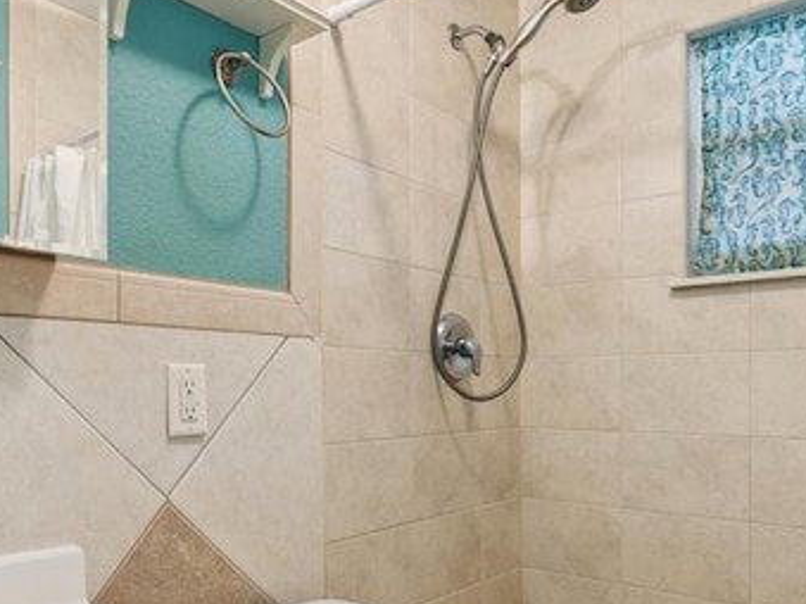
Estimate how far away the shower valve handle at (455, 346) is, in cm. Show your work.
Edge pixels: (449, 312), (466, 378)
Physical size ≈ 17.5 cm
Apparent size = sqrt((466 - 449)^2 + (378 - 312)^2) = 68 px
Focal length ≈ 690 px
Depth = focal length * physical size / apparent size = 690 * 17.5 / 68 = 177.6 cm
